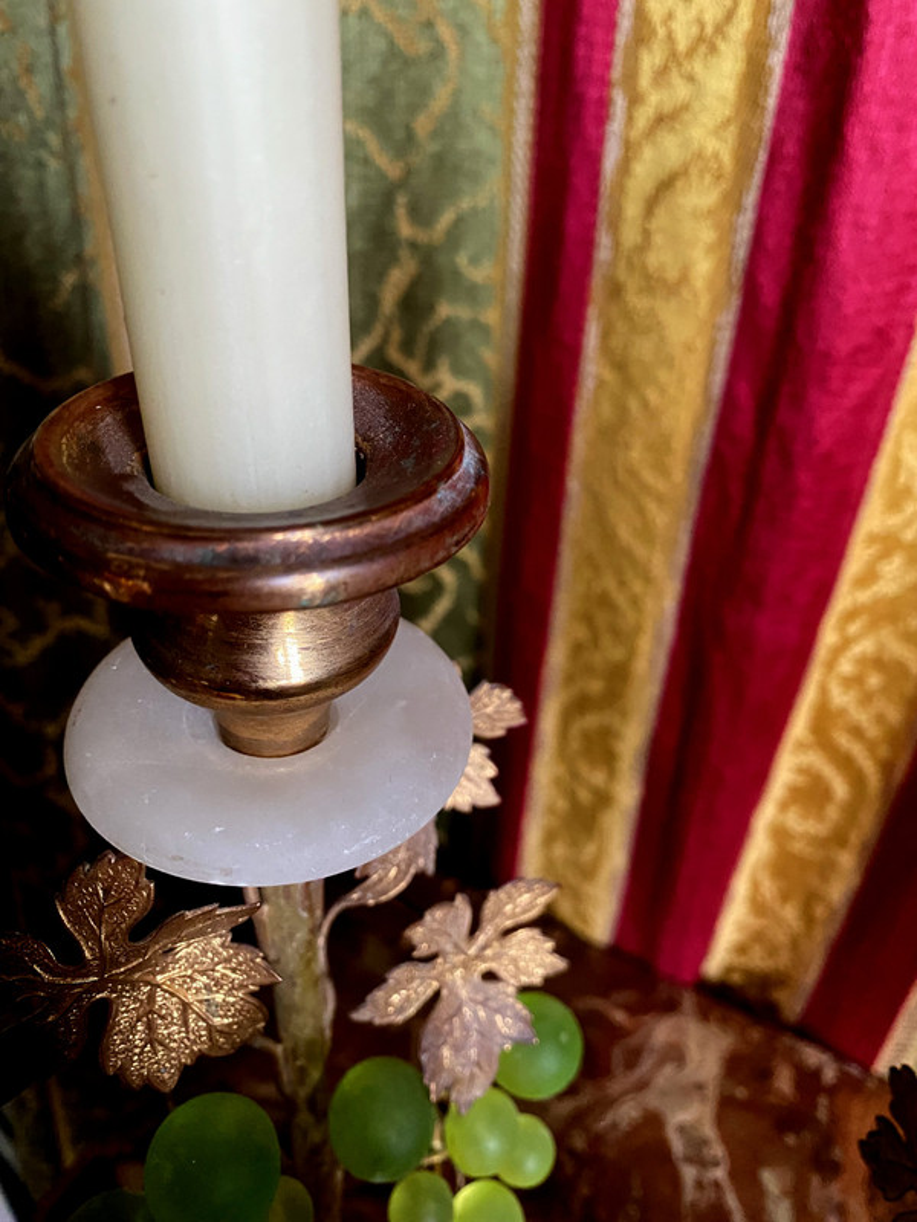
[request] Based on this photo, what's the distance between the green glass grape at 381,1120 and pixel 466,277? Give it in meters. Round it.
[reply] 0.13 m.
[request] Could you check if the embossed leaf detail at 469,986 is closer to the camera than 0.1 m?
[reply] No.
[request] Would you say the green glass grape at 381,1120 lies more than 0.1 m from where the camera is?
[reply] Yes.
